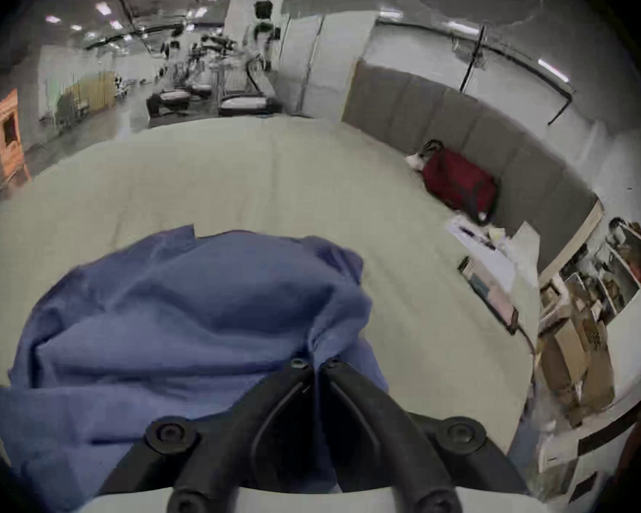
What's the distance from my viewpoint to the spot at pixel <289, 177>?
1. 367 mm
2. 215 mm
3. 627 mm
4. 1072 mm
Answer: 1
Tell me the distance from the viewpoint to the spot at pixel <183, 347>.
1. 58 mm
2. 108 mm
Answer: 2
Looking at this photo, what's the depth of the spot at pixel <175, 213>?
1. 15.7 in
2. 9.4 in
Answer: 2
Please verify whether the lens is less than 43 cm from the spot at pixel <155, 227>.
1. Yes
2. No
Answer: 1
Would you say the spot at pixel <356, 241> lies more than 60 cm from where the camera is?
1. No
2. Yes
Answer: 1
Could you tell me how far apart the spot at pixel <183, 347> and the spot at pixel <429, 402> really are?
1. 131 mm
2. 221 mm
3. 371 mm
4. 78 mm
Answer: 2
